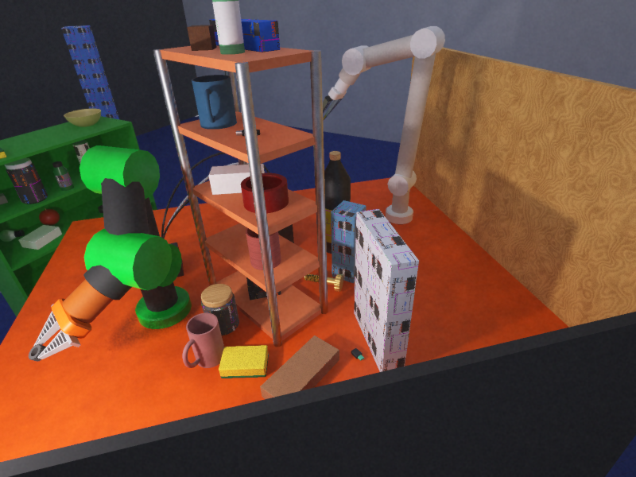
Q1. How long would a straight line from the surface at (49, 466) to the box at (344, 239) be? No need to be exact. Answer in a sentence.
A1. The box at (344, 239) lies at a distance from the surface at (49, 466) of about 29 inches.

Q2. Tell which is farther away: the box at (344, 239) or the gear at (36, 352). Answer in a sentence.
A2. Of the box at (344, 239) and the gear at (36, 352), the one with the larger depth is the box.

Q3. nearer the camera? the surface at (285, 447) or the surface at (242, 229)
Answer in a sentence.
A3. Between the surface at (285, 447) and the surface at (242, 229), the one that comes first in depth is the surface at (285, 447).

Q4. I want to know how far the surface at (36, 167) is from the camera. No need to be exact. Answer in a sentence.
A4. From the viewpoint of this photo, the surface at (36, 167) is 61 inches away.

